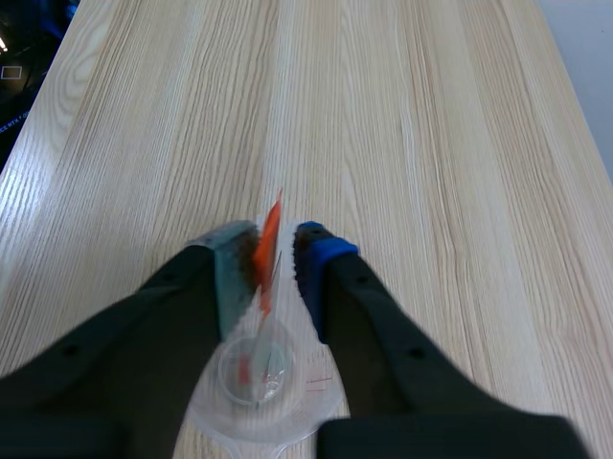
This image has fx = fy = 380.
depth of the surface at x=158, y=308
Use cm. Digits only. 7.3
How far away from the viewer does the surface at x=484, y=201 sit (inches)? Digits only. 14.9
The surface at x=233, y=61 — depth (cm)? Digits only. 38.9
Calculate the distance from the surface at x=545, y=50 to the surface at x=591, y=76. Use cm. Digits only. 13.4
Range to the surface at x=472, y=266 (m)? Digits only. 0.342
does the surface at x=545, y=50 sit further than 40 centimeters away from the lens Yes.
